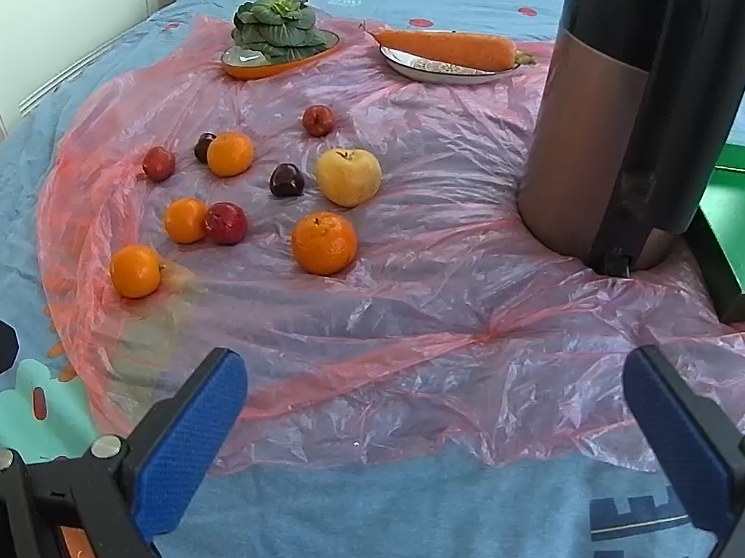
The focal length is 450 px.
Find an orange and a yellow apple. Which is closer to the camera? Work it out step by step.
Orange: at (322, 235), depth ≈ 29.4 cm
Yellow apple: at (346, 174), depth ≈ 34.1 cm
Compare the depths: 29.4 < 34.1
Closer to the camera: orange
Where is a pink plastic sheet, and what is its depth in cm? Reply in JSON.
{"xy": [458, 330], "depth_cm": 26.5}
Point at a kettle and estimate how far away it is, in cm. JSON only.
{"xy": [663, 17], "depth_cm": 20.0}
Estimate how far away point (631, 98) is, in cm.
23.9
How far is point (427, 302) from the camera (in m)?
0.278
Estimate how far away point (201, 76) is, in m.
0.522
